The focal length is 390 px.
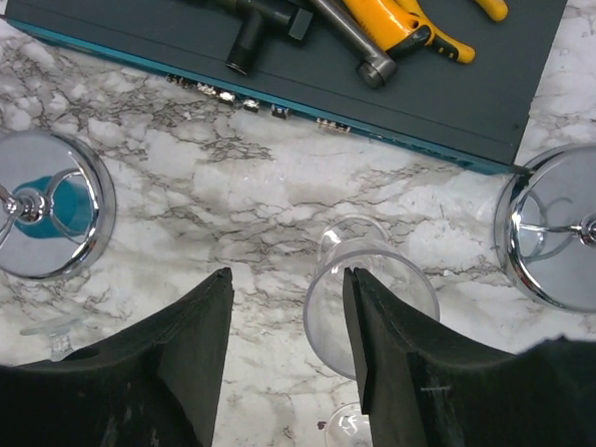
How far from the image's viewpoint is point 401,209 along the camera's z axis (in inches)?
13.96

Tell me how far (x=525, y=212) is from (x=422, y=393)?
0.32 meters

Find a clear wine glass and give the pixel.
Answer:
(327, 319)

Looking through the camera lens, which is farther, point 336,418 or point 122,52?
point 336,418

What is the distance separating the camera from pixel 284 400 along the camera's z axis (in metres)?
0.38

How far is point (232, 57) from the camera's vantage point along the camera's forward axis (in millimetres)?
303

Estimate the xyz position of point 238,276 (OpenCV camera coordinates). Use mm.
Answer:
(-56, 50, 375)

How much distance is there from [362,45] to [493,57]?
4.08 inches

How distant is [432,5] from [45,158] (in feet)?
1.19

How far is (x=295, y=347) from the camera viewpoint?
37.2 cm

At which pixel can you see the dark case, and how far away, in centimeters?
(283,78), 31.7 centimeters

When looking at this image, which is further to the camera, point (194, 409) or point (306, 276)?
point (306, 276)

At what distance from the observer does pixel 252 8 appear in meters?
0.30

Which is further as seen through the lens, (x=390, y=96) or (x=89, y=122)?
(x=89, y=122)

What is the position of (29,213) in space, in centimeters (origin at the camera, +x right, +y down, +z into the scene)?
(-25.0, -0.9, 36.7)

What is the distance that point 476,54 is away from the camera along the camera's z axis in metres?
0.30

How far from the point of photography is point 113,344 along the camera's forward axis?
83mm

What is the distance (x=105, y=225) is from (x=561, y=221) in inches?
16.13

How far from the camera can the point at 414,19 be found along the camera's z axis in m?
0.28
